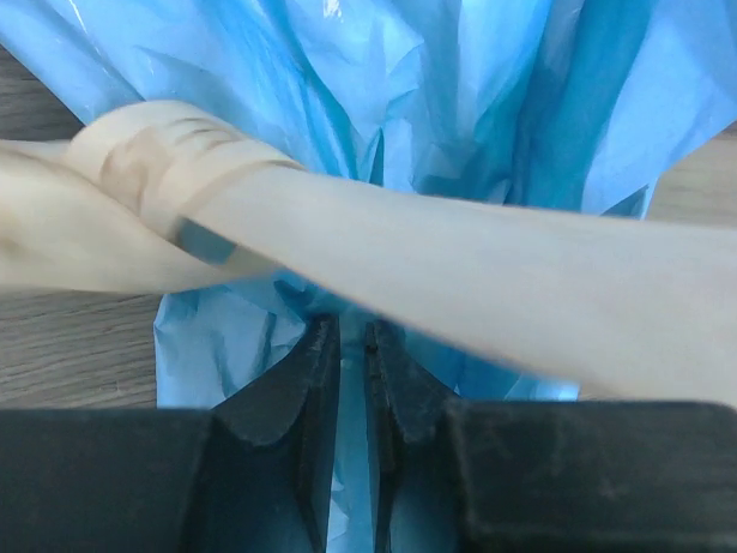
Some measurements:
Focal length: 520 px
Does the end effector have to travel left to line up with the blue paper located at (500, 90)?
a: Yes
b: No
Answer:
b
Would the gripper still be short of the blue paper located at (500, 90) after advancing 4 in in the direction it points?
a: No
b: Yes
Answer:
a
